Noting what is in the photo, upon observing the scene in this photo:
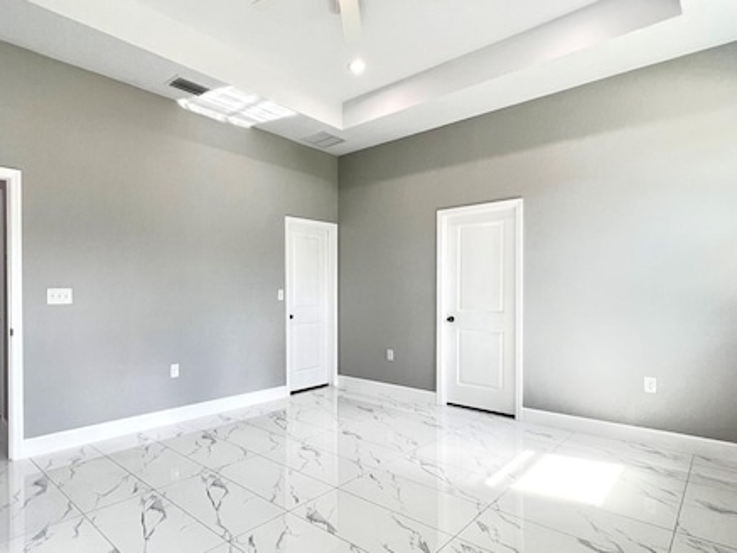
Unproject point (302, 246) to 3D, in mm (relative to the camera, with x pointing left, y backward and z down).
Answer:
(849, -5304, -354)

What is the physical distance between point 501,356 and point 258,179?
10.4 ft

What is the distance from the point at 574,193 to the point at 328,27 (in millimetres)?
2490

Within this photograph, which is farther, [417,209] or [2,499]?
[417,209]

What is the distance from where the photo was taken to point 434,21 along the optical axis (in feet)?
10.9

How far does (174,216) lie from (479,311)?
3.19 meters

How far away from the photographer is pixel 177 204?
3.98 metres

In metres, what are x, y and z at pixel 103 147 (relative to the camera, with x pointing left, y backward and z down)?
(2.25, -3.47, -1.08)

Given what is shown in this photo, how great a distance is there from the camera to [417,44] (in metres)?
3.62

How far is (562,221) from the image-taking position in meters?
4.04

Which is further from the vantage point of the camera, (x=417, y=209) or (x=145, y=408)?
(x=417, y=209)

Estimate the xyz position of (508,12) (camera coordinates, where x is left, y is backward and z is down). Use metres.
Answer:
(-0.97, -3.27, -1.87)

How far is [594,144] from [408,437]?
9.69ft

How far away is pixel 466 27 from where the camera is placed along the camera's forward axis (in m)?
3.43

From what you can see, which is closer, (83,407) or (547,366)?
(83,407)

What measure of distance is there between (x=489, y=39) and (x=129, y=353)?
399cm

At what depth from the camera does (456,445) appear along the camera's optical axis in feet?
11.5

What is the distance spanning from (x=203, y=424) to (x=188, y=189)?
2.26 meters

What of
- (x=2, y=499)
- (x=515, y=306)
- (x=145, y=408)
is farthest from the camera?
(x=515, y=306)

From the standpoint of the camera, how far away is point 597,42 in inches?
128

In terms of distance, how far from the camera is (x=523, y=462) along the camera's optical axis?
3.19 meters

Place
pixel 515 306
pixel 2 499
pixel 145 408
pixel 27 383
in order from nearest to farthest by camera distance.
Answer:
pixel 2 499 → pixel 27 383 → pixel 145 408 → pixel 515 306

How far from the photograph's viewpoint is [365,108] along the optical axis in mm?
4540
